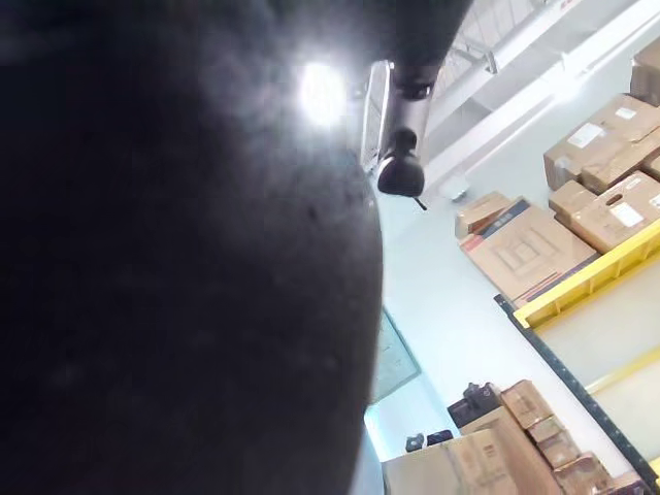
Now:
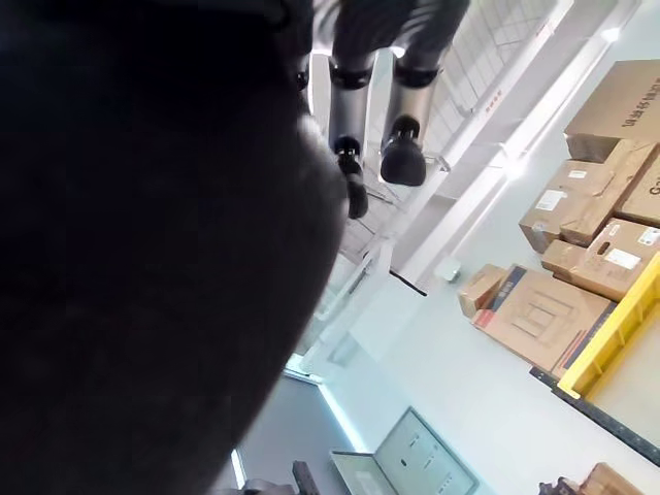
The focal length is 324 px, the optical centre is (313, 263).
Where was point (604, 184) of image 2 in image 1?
[647, 131]
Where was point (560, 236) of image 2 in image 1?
[578, 177]
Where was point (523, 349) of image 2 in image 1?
[496, 277]
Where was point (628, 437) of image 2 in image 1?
[556, 367]
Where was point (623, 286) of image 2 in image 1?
[614, 240]
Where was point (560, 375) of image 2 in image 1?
[519, 306]
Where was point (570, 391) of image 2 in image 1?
[523, 321]
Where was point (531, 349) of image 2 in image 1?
[504, 278]
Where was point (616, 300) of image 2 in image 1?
[601, 252]
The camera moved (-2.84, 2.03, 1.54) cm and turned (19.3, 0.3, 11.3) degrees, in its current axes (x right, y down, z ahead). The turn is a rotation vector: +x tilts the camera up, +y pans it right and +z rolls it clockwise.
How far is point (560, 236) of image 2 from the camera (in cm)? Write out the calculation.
In image 1: (578, 177)
Lens distortion: small
Corrected for the turn = (578, 177) rotated by (-19.3, -0.3, -11.3) degrees = (551, 241)
Shift in x = 551 − 560 = -9 px, too small to triangulate
Depth by eye ≈ 140.9 cm
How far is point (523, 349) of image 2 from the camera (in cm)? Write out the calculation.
In image 1: (496, 277)
Lens distortion: small
Corrected for the turn = (496, 277) rotated by (-19.3, -0.3, -11.3) degrees = (514, 352)
Shift in x = 514 − 523 = -9 px, too small to triangulate
Depth by eye ≈ 146.9 cm
